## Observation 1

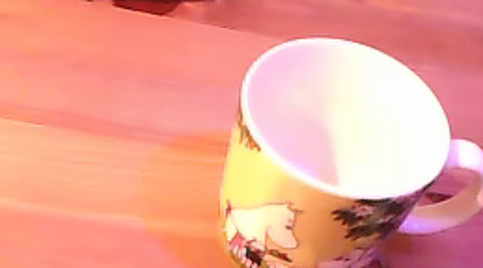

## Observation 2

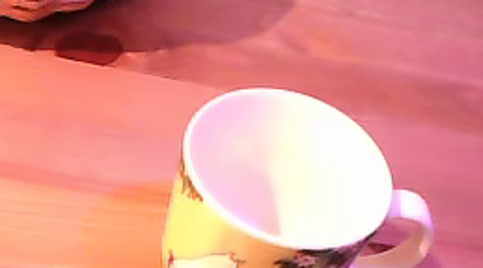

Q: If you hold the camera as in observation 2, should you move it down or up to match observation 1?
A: down
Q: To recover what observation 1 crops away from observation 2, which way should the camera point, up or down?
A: up
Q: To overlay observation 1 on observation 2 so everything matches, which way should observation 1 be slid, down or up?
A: down
